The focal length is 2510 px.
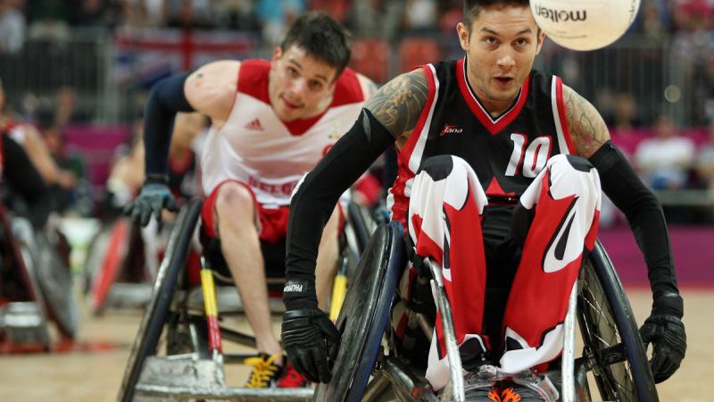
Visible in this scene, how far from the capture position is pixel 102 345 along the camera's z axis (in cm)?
1750

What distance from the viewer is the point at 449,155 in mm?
6691

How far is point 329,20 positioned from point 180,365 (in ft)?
5.99

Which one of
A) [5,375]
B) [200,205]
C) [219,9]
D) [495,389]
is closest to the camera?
[495,389]

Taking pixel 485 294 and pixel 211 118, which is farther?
pixel 211 118

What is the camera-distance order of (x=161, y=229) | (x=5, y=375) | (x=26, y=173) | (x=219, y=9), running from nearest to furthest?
(x=5, y=375) < (x=26, y=173) < (x=161, y=229) < (x=219, y=9)

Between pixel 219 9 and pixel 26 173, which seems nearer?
pixel 26 173

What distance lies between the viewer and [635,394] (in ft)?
21.4

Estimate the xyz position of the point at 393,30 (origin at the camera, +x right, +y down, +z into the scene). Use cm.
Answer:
(46, -215, 3180)

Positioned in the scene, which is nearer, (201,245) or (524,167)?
(524,167)

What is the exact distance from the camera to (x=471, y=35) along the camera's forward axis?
731 cm

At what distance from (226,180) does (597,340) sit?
3.29 meters

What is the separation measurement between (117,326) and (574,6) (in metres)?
14.3

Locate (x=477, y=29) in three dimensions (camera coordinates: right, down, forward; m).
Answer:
(0.35, -0.49, 7.23)

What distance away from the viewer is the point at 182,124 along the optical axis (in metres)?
20.4

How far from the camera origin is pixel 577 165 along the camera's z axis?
6551 mm

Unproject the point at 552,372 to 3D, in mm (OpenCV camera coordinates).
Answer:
(527, 460, 6770)

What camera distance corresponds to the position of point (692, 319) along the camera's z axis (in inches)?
808

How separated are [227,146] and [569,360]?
4.65 m

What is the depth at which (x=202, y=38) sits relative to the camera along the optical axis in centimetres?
2959

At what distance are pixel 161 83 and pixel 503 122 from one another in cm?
368

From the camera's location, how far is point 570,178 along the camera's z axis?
6.50m

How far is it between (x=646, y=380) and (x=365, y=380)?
726mm
